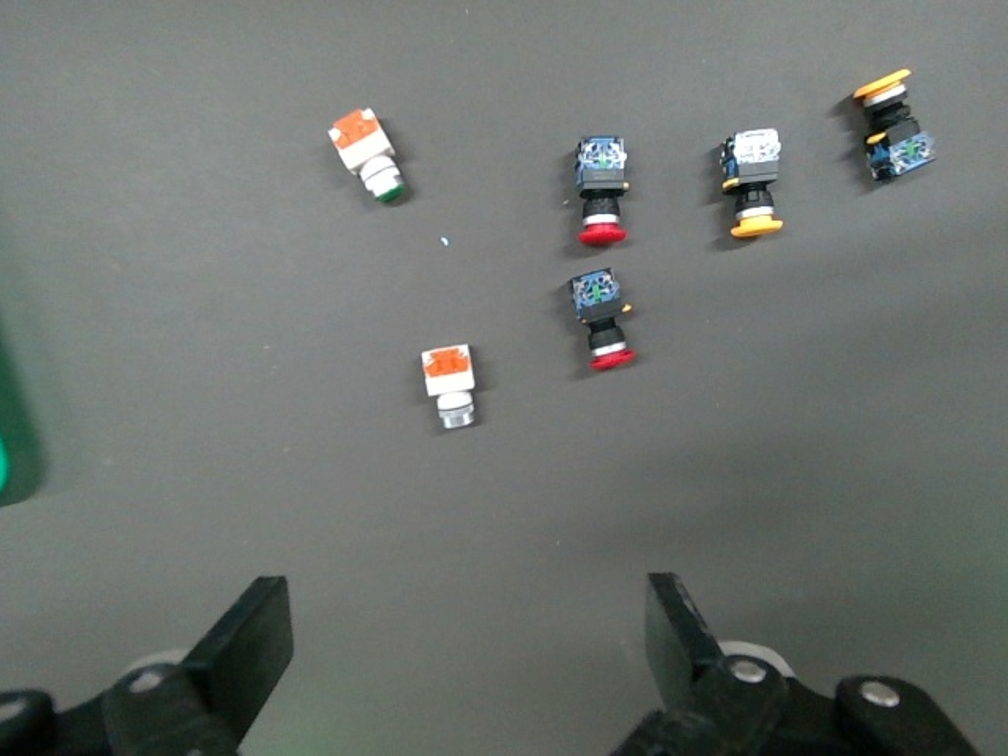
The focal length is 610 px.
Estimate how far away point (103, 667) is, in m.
0.532
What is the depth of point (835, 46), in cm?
48.8
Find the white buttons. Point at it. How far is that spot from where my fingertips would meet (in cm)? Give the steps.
Where the fingertips would meet: pixel (470, 615), depth ≈ 16.4 cm
White buttons: pixel (366, 148), depth ≈ 45.4 cm
Ahead = object depth − fingertip depth = 45.4 − 16.4 = 29.0 cm
Right of the fingertips ≈ -9.6 cm
Down from the fingertips ≈ -23.8 cm
Straight-line distance = √(ahead² + right² + down²) = √(29.0² + (-9.6)² + (-23.8)²) = 38.7 cm
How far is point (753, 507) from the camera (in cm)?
54.1
